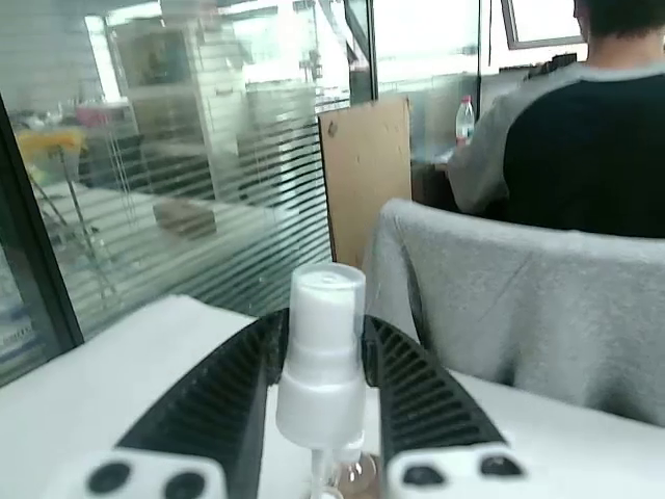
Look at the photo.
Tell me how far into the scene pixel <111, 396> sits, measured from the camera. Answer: ~58.6 cm
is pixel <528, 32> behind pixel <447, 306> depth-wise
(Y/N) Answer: Y
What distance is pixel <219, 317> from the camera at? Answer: ~74.1 cm
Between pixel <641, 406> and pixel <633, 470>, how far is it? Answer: ~9.9 cm
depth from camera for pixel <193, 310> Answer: ~76.9 cm
